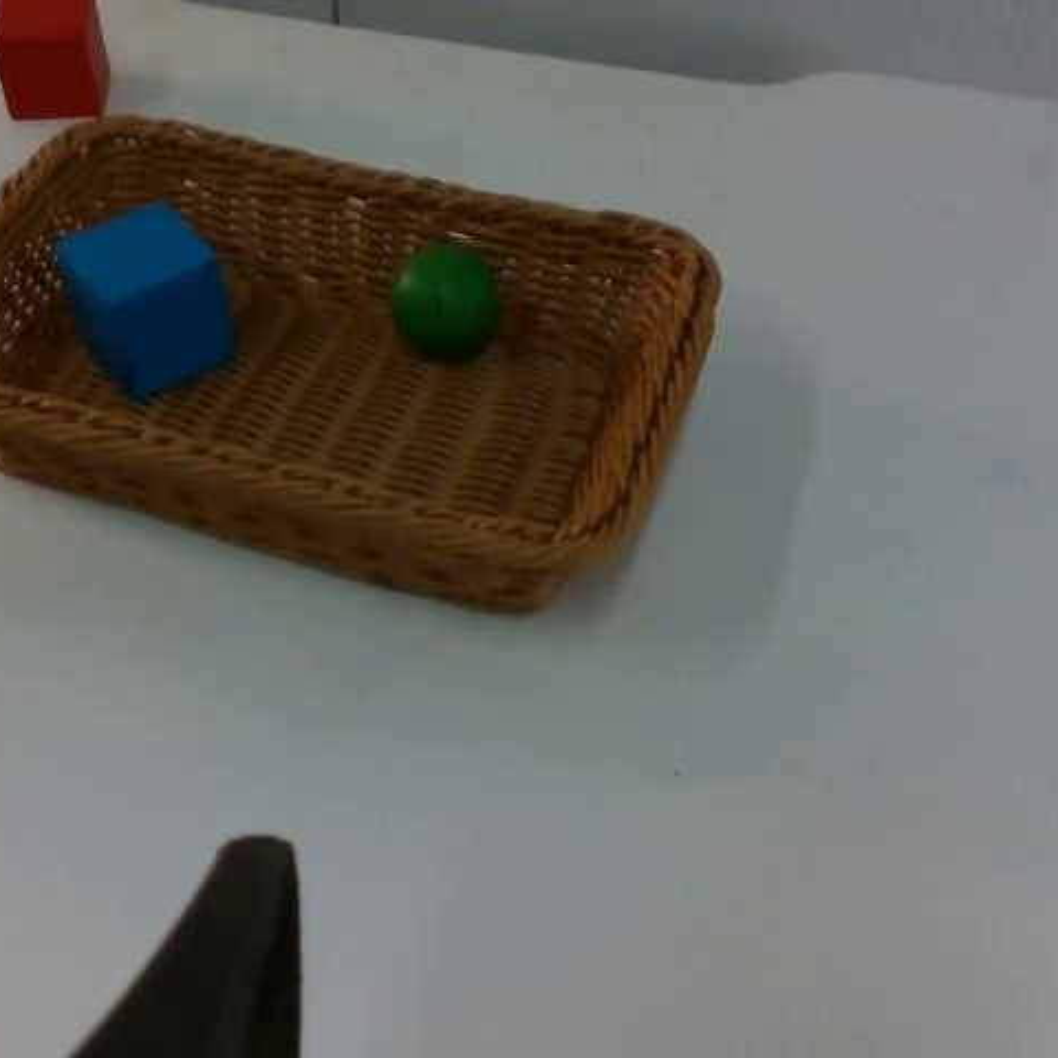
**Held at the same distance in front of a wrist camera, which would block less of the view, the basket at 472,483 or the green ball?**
the green ball

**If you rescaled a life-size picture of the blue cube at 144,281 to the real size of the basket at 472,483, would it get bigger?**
yes

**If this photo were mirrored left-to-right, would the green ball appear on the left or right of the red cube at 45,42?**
left

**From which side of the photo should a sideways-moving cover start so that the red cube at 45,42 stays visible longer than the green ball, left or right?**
right

